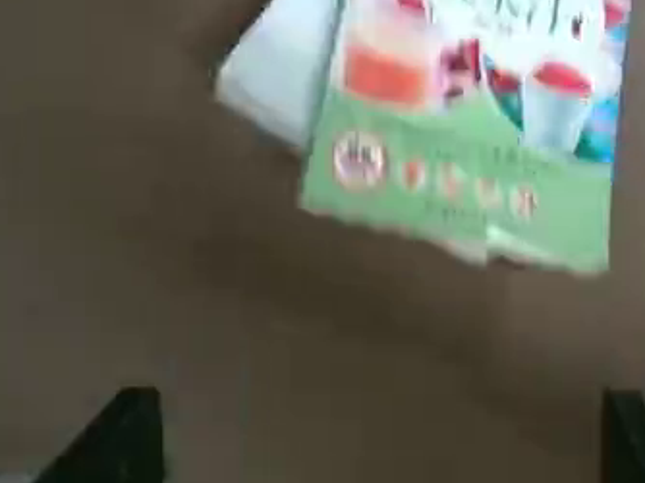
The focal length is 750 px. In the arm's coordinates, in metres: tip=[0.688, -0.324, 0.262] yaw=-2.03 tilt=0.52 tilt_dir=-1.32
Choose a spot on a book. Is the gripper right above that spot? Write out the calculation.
Book: pixel (466, 128)
Spot straight below the gripper: (221, 347)
Offset right in the image: about 0.118 m
Offset up in the image: about 0.118 m
Image right, in the arm's axes = (cos(yaw), sin(yaw)) = (cos(-2.03), sin(-2.03)) = (-0.443, -0.896)
Image up, in the arm's axes = (-sin(yaw), cos(yaw)) = (0.896, -0.443)
Move = offset right * image right + offset up * image up = 0.118 * (-0.443, -0.896) + 0.118 * (0.896, -0.443) = (0.053, -0.158) m
Target = tip + move = (0.688, -0.324) + (0.053, -0.158) = (0.741, -0.482) m
Length of the move = sqrt(0.053^2 + (-0.158)^2) = 0.167 m
Lined up (within 0.02 m)? 0.167 >= 0.02, so no
